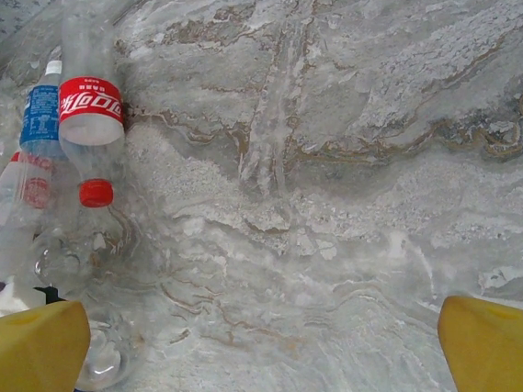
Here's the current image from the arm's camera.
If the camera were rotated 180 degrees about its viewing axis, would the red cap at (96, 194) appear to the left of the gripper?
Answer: no
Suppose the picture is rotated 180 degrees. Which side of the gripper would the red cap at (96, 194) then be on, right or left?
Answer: right
